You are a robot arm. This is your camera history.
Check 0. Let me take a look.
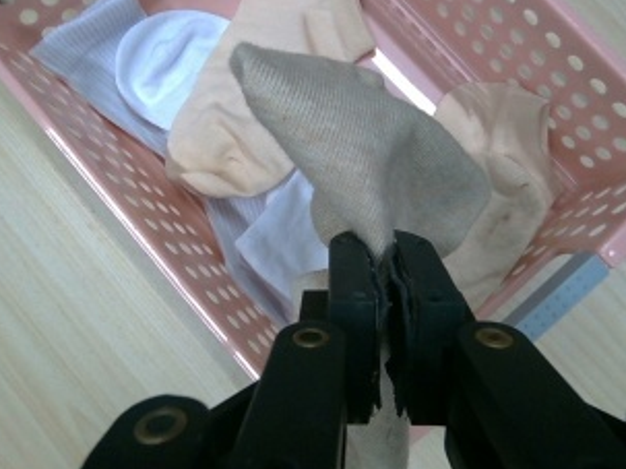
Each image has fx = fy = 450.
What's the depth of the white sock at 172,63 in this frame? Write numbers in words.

Eleven inches

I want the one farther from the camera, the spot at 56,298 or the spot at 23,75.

The spot at 56,298

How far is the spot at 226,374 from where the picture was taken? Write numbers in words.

Eleven inches

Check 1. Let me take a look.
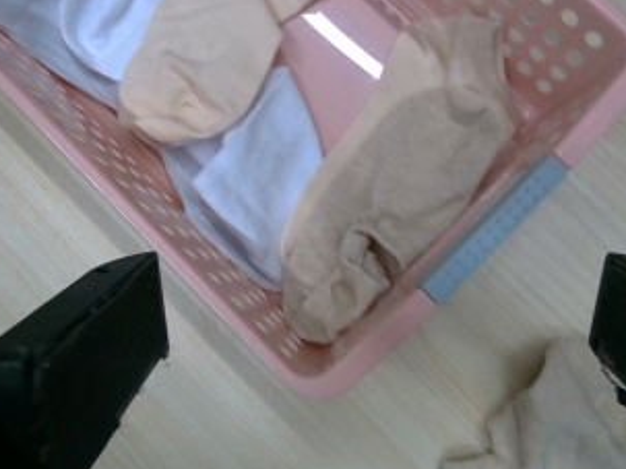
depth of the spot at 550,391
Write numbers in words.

Nine inches

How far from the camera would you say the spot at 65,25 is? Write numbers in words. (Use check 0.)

Ten inches

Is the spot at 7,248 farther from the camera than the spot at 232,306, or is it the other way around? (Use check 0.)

The spot at 7,248

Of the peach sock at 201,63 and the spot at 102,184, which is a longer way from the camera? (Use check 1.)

The peach sock at 201,63

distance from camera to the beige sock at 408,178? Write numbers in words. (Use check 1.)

Ten inches

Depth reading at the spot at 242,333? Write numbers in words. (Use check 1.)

Seven inches

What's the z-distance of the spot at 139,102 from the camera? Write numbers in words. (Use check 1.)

Ten inches

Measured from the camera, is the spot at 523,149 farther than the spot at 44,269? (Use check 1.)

No

